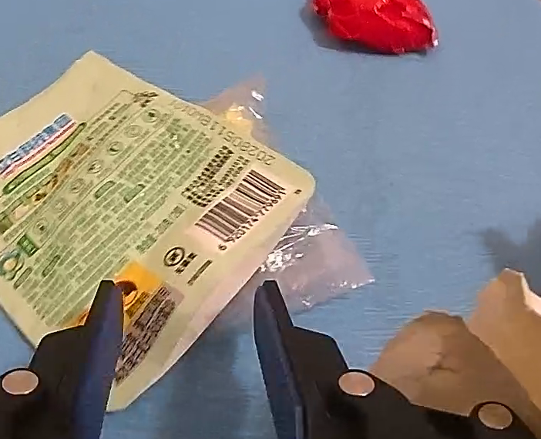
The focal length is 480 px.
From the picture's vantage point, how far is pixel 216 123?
0.166 m

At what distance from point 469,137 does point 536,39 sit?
0.146 m

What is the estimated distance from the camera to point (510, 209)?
18.9 cm

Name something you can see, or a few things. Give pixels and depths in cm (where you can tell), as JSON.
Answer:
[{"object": "green wrapper", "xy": [112, 203], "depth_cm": 15.2}, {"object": "crumpled red wrapper", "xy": [374, 24], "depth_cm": 23.7}, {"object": "clear plastic wrapper", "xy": [306, 266]}]

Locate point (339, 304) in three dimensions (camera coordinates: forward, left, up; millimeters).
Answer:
(152, -23, -28)

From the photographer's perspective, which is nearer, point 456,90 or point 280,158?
point 280,158

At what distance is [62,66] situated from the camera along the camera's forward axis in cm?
20.2

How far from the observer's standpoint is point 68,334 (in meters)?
0.092

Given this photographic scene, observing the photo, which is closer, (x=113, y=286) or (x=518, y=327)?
(x=518, y=327)

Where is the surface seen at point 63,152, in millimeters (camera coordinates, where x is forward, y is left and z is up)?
(164, 77, 25)

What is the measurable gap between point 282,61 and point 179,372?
0.161m

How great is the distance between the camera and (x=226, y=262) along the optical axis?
13.8 centimetres

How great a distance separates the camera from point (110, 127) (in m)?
0.169

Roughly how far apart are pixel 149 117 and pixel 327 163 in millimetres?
72

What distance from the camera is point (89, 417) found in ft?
0.251

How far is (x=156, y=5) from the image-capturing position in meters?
0.249

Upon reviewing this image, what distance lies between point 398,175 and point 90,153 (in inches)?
4.81

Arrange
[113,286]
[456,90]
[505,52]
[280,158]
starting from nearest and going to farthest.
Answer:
[113,286] → [280,158] → [456,90] → [505,52]
